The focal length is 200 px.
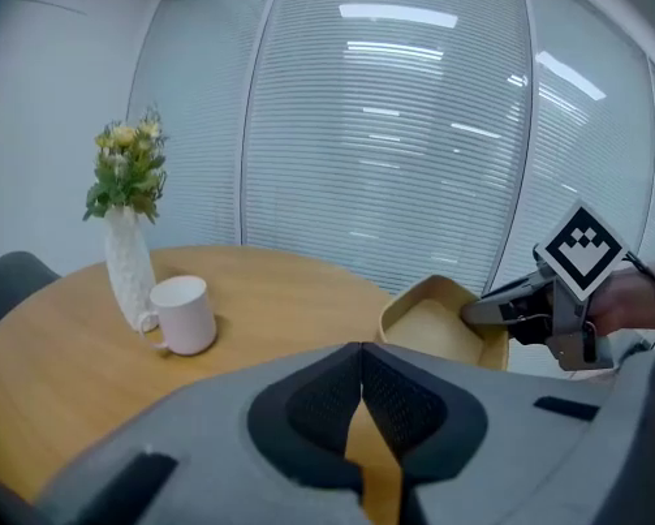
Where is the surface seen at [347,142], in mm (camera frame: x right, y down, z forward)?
(59, -422, 618)

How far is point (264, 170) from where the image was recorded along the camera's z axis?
730 millimetres

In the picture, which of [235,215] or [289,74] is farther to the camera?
[235,215]

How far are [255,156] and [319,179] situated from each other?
0.29 metres

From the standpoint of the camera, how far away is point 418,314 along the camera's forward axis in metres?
0.23

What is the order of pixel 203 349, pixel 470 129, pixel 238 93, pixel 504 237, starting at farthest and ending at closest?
pixel 238 93 > pixel 504 237 > pixel 470 129 > pixel 203 349

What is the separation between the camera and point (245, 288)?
46.5cm

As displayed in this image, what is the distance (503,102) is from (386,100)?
439 millimetres

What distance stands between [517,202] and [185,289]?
0.96 meters

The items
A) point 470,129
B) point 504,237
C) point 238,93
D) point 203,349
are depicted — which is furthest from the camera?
point 238,93

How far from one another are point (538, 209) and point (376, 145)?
0.68m

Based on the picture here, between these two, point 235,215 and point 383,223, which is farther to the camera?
point 235,215

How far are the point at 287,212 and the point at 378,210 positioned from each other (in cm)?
35.9

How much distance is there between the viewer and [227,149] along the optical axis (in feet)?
2.38

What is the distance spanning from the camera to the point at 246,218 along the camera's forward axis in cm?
82.5

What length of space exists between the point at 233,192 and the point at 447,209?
0.86m

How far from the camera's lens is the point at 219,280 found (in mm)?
485

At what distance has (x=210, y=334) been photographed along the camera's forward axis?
288 millimetres

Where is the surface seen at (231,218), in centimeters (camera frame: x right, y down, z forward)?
(-43.0, -19.0, 83.2)

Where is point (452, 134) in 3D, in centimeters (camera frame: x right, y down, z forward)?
(41.6, -43.9, 50.6)

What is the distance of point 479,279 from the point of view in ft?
2.15

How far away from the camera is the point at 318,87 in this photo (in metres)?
0.56

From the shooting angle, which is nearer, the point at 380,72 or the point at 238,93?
the point at 380,72
